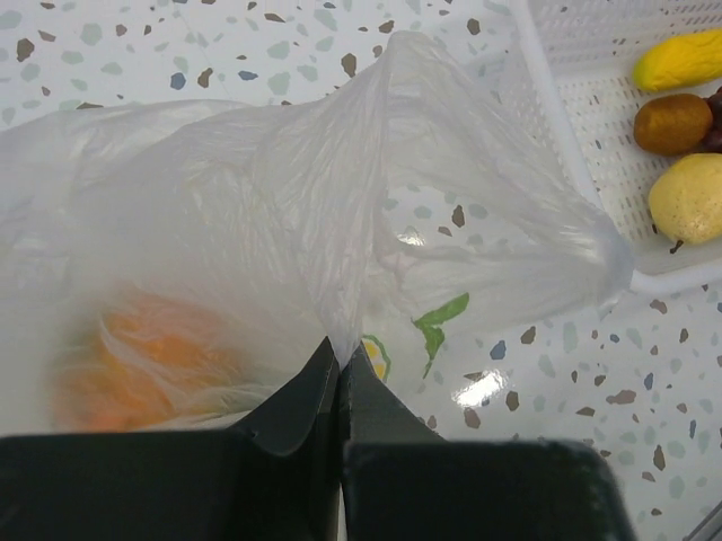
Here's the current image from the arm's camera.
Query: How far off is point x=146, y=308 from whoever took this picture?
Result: 278 mm
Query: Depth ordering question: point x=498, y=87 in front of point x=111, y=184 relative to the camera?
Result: No
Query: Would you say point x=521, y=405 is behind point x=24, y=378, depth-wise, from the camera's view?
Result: Yes
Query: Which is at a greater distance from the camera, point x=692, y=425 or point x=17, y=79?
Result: Point x=692, y=425
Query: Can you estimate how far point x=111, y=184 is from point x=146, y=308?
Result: 95 mm
